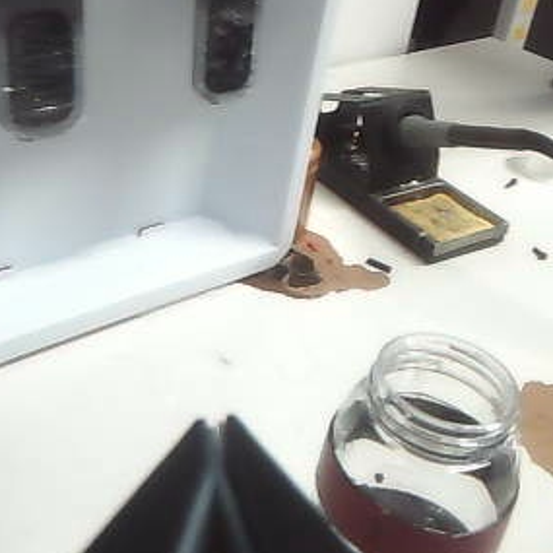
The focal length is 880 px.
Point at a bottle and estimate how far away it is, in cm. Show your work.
Location: (418, 472)
Edges: (328, 435), (511, 506)
Apparent span = √((511 - 328)² + (506 - 435)²) = 196 px
Actual span ≈ 6.0 cm
Depth = focal length · actual span / apparent span = 880 · 6.0 / 196 = 26.9 cm
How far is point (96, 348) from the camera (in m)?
0.466
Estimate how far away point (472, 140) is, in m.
0.557
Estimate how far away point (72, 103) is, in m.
0.392
